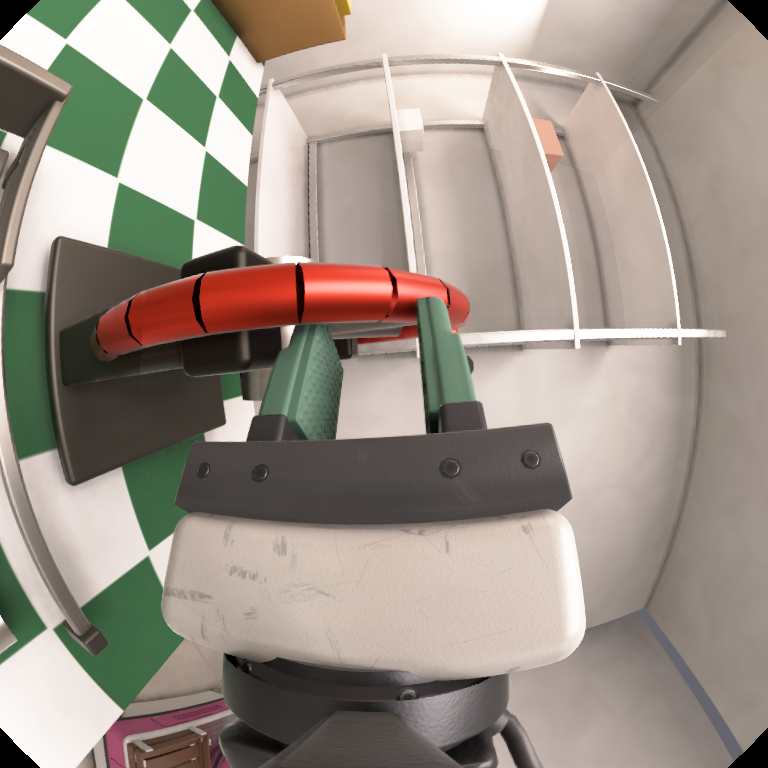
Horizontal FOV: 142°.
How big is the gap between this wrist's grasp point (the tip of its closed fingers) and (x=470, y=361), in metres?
0.091

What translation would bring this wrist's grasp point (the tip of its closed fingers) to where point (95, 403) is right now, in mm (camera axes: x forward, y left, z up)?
(30, 211, -34)

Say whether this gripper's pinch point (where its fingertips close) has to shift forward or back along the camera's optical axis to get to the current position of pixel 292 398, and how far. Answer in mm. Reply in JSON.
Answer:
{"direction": "back", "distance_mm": 40}

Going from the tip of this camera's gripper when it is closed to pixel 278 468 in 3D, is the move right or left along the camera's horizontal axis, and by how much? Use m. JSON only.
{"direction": "left", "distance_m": 0.021}

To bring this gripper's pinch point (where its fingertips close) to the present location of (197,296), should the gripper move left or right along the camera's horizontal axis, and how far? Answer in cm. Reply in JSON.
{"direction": "left", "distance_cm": 6.9}

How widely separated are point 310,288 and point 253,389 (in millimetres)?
116

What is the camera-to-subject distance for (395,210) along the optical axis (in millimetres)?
1206

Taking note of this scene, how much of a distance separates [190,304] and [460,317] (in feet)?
0.402

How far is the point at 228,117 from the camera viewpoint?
32.2cm

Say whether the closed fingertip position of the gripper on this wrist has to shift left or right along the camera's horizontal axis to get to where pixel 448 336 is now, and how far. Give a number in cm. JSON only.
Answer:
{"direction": "right", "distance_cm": 2.4}

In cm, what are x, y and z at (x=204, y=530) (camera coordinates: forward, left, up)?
(5.8, 4.1, -3.4)

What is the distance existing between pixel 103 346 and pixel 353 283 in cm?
11.2

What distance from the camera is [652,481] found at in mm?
1184

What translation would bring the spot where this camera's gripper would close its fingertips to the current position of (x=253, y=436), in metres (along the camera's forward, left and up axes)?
(-0.050, 0.033, -0.034)

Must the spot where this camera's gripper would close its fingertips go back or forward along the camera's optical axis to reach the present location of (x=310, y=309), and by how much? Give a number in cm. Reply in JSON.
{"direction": "back", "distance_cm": 3.5}

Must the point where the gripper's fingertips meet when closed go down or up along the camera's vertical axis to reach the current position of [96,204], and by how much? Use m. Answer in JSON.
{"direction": "up", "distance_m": 0.137}

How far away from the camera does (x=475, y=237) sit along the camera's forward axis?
1.183 m

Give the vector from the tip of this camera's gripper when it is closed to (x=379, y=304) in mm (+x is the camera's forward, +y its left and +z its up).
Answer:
(-24, -2, 8)

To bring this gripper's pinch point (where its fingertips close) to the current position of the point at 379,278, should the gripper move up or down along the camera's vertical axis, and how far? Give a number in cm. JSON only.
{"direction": "up", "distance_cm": 1.7}

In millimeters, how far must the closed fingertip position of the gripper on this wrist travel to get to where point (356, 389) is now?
1181
